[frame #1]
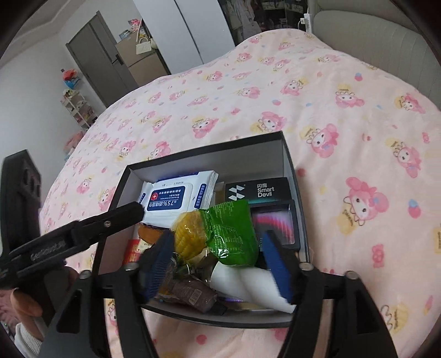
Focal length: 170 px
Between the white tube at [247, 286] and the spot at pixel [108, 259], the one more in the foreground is the white tube at [247, 286].
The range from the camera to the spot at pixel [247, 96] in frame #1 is 48.7 centimeters.
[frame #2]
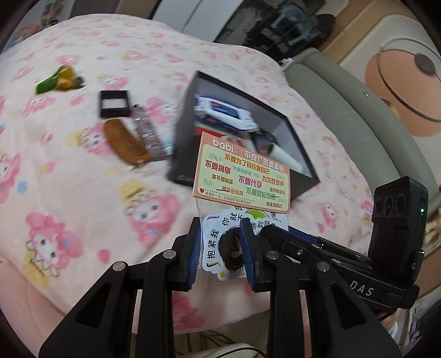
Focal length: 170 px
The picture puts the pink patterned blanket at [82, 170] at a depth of 18.5 centimeters.
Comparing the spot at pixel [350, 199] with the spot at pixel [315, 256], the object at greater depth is the spot at pixel [350, 199].
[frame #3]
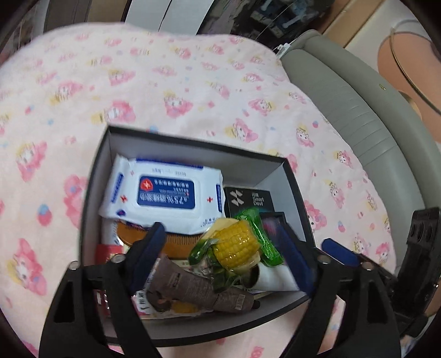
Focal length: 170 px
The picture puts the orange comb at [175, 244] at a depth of 19.5 centimeters.
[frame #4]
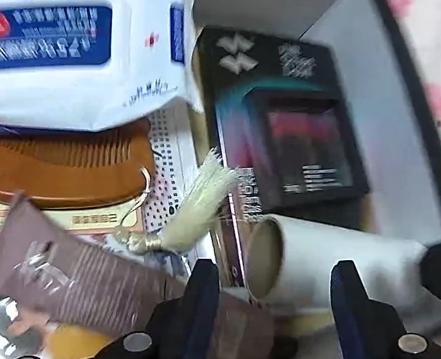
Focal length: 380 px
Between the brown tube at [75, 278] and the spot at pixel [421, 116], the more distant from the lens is the spot at pixel [421, 116].
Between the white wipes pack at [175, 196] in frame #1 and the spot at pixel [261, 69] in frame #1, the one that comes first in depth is the white wipes pack at [175, 196] in frame #1.
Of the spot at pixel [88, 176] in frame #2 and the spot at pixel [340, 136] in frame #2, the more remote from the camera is the spot at pixel [340, 136] in frame #2.
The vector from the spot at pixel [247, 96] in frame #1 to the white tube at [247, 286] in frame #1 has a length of 52.4 centimeters.
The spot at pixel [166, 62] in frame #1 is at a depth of 146.3 centimeters.
